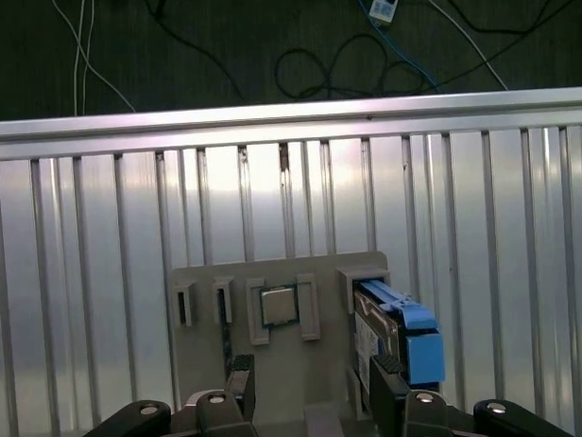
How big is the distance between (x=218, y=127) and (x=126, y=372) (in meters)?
0.254

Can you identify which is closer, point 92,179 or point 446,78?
point 92,179

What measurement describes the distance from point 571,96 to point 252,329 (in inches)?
15.11

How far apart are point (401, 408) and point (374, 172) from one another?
0.911ft

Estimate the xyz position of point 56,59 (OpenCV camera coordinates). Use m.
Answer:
(-0.750, -0.509, 1.191)

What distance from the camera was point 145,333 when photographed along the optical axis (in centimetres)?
35.9

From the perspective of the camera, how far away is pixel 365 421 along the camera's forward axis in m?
0.355

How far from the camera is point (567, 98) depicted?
1.209 feet

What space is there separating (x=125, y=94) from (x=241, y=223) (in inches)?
41.16

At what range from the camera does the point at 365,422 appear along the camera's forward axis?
1.164 ft

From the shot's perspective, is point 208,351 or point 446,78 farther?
point 446,78

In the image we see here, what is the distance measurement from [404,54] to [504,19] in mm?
355

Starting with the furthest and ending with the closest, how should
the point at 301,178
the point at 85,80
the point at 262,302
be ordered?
1. the point at 85,80
2. the point at 301,178
3. the point at 262,302

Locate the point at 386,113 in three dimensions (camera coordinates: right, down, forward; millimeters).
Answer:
(94, -103, 368)

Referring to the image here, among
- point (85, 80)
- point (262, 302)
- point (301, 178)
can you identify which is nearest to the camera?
point (262, 302)

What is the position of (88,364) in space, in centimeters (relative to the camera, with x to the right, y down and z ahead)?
(-19.7, 14.2, 35.8)

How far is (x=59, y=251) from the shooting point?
0.358 meters

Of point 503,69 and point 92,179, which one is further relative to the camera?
point 503,69

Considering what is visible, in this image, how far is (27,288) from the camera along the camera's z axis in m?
0.356

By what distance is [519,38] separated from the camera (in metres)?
1.231

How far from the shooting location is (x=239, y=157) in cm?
37.0

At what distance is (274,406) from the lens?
354 mm

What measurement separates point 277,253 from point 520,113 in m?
0.276
